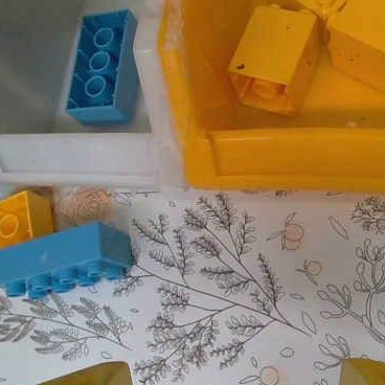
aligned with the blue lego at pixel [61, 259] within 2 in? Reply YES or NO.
NO.
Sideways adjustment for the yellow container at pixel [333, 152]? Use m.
Right: 0.04 m.
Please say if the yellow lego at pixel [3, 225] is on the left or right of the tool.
Left.
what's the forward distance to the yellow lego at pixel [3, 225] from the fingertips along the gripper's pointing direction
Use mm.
Around 136 mm.
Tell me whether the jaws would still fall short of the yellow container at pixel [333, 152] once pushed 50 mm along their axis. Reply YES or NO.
YES.
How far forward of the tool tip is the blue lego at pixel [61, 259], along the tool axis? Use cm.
Around 10 cm.
